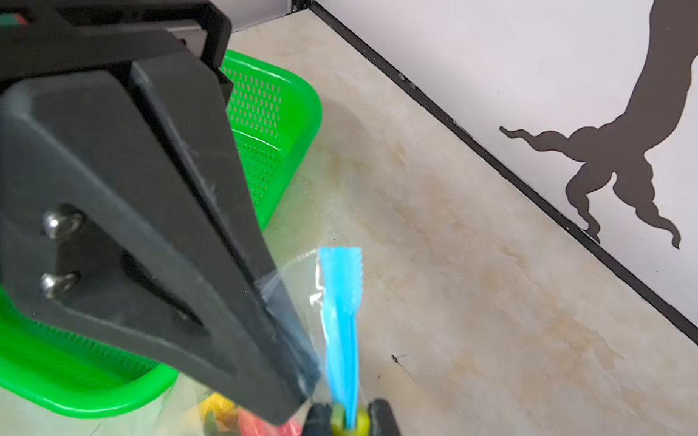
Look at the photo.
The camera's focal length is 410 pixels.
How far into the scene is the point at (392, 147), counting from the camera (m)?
approximately 0.579 metres

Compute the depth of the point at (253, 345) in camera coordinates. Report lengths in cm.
approximately 8.9 centimetres

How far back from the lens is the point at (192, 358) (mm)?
approximately 99 millimetres

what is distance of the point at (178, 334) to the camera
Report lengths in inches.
approximately 4.0 inches

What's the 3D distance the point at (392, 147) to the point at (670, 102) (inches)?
approximately 12.7 inches

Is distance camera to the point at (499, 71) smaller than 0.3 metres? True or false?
false

